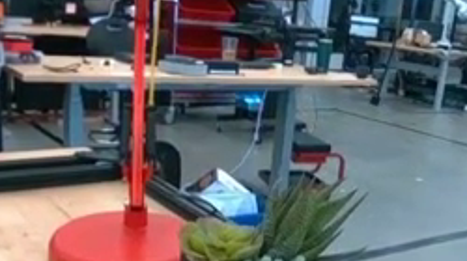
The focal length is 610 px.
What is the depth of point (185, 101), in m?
4.88
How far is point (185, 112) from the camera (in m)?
5.07
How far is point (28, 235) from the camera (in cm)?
61.0
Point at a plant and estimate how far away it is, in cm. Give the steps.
Position in the image: (219, 243)
Endpoints: (182, 239), (252, 258)
Size in pixels = √((252 - 182)² + (258 - 239)²) = 73 px
Real size ≈ 5.6 cm
Depth = focal length · real size / size in pixels = 610 · 5.6 / 73 = 46.8 cm
